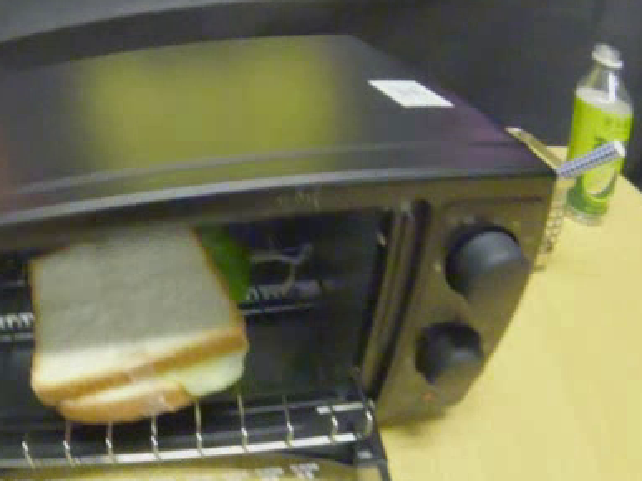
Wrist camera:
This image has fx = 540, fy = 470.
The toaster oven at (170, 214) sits 170 mm from the camera.
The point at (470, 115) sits 252 mm from the camera.
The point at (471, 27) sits 728 mm from the camera.
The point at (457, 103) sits 263 mm from the camera.
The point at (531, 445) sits 319 mm from the camera.
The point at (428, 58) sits 739 mm from the camera.
